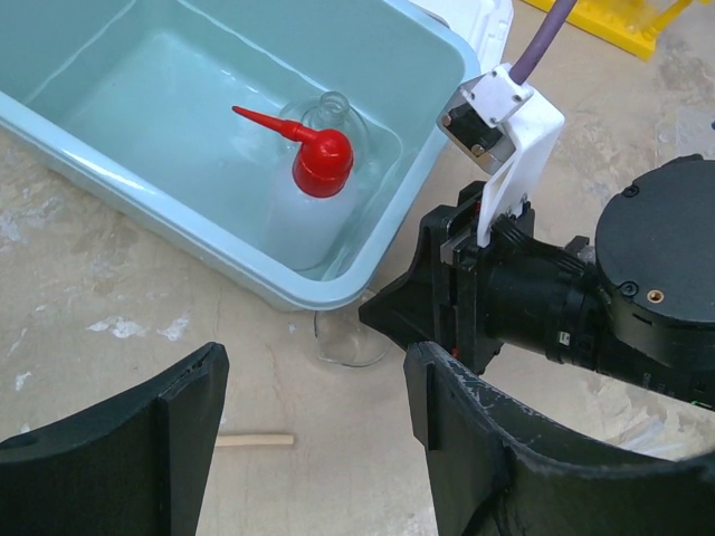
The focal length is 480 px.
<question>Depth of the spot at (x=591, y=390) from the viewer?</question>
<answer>Around 42.9 centimetres.</answer>
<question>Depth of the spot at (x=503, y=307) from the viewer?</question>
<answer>Around 24.0 centimetres.</answer>
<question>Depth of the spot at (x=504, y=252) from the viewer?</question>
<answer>Around 24.5 centimetres.</answer>
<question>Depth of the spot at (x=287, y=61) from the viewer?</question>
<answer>Around 40.2 centimetres.</answer>
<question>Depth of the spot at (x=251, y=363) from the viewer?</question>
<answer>Around 36.6 centimetres.</answer>
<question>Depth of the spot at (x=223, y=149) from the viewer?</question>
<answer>Around 41.0 centimetres.</answer>
